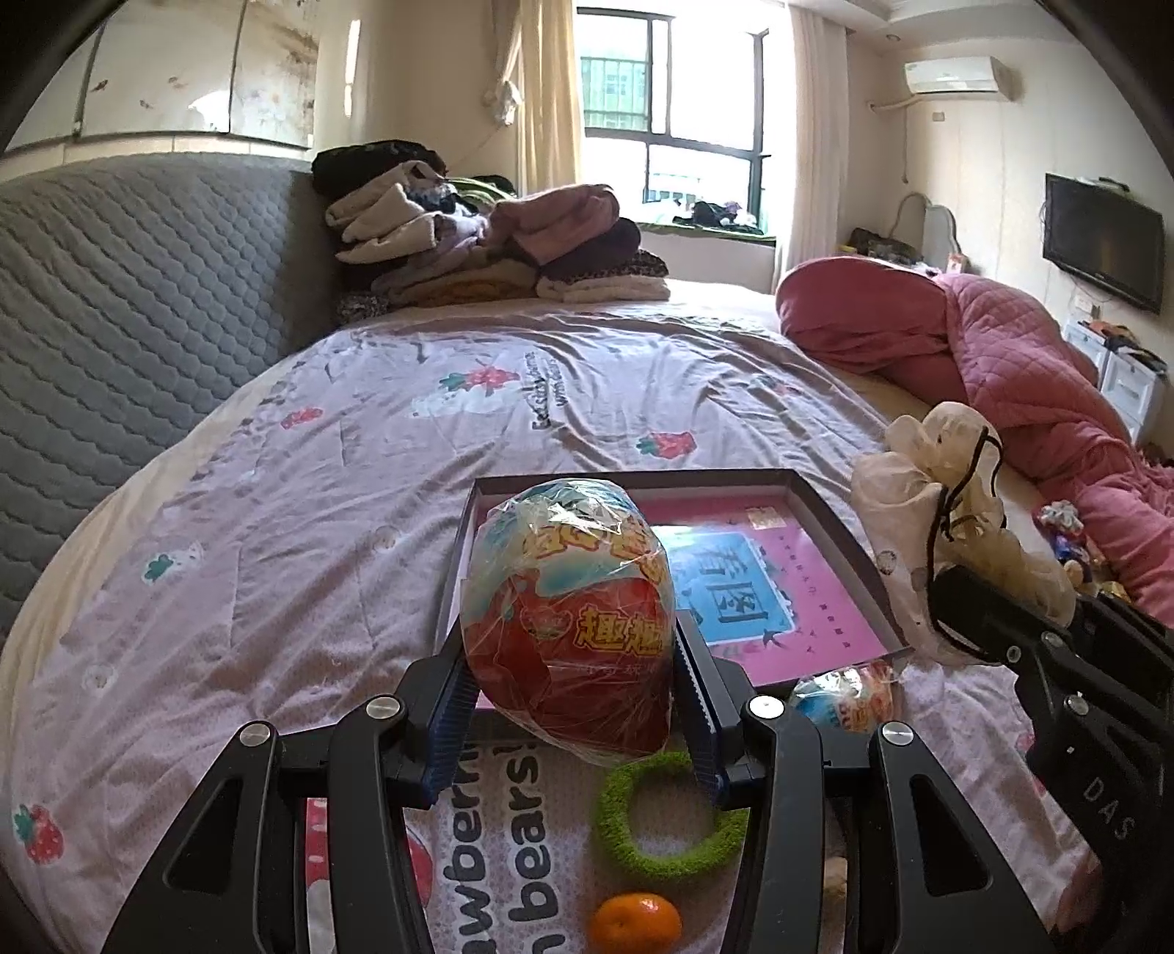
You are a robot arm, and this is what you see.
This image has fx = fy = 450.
I'm curious how wide the toy egg at pixel column 569, row 624 is.
A: 1cm
B: 2cm
C: 5cm
D: 9cm
C
